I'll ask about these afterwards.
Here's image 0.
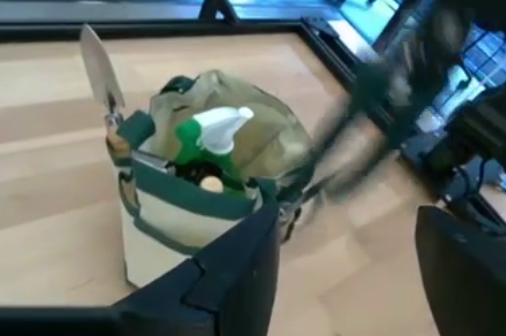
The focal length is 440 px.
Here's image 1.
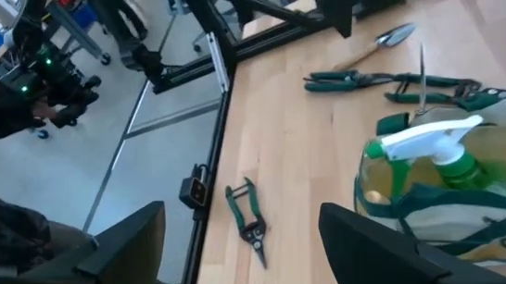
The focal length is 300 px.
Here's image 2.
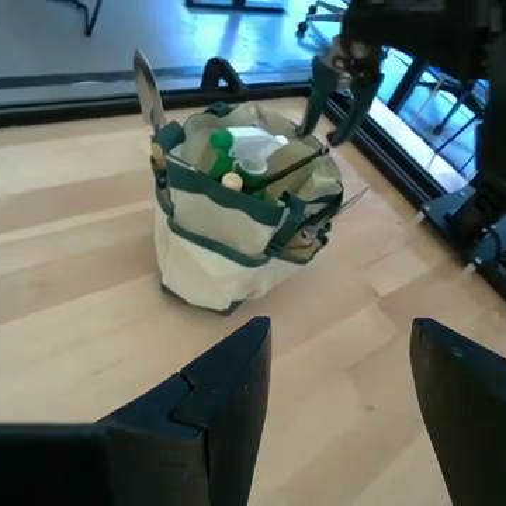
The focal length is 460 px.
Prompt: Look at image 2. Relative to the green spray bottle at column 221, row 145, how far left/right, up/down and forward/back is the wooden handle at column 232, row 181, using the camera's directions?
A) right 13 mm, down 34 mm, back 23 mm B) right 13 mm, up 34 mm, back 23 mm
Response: A

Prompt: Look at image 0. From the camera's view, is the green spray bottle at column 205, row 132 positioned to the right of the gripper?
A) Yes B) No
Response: B

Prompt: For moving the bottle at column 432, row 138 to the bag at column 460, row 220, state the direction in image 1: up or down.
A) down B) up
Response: A

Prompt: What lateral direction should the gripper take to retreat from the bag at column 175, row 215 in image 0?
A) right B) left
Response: A

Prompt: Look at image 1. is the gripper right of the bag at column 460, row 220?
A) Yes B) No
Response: B

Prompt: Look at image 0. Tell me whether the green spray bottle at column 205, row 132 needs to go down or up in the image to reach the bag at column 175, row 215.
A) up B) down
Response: B

